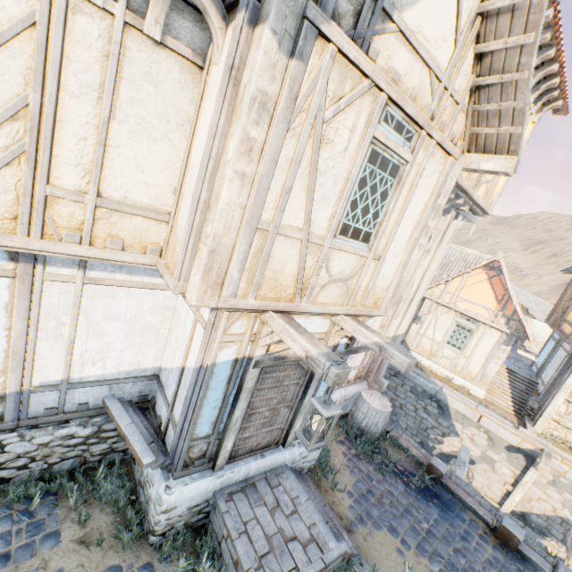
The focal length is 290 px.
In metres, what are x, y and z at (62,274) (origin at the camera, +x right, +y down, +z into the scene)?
(-2.97, -0.15, 3.80)

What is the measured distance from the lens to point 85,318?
420 cm

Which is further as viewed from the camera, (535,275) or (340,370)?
(535,275)

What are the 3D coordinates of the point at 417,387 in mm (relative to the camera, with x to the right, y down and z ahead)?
(6179, 4755, 13406)

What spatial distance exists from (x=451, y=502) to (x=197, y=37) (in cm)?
1024

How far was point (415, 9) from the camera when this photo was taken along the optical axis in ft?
11.1

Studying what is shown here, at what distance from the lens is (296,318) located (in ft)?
14.5

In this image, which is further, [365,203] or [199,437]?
[199,437]

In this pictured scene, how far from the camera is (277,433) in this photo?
17.6 feet

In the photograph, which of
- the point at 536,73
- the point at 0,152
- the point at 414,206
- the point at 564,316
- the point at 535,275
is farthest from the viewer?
the point at 535,275

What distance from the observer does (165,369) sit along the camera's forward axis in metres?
5.02

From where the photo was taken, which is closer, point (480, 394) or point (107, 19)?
point (107, 19)

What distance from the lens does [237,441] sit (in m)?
4.77

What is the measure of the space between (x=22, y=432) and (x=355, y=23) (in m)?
6.89

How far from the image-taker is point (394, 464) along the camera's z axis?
7.58m

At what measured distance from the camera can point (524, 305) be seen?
105 feet

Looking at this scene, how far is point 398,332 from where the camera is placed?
9156 mm

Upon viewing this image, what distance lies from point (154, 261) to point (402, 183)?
364 cm

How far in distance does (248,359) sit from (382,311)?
8.67 ft

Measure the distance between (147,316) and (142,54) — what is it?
137 inches

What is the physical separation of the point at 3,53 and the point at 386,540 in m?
8.79

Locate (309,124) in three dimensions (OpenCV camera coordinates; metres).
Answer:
(0.24, -1.67, 2.96)

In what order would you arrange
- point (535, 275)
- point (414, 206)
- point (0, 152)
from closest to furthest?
1. point (0, 152)
2. point (414, 206)
3. point (535, 275)
